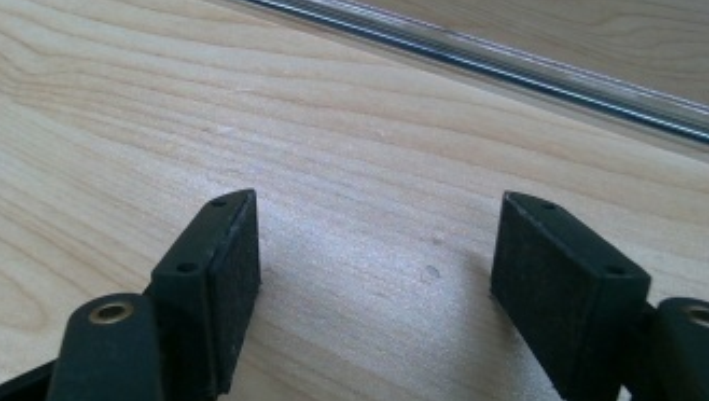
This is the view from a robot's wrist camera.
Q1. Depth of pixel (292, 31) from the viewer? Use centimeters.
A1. About 14.8 centimeters

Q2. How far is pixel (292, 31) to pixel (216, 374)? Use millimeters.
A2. About 114 millimeters

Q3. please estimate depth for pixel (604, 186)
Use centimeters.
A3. About 12.1 centimeters

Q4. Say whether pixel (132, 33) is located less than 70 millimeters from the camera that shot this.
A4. No

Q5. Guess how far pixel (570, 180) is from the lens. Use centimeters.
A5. About 12.2 centimeters

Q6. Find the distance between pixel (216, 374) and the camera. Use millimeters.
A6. About 66 millimeters

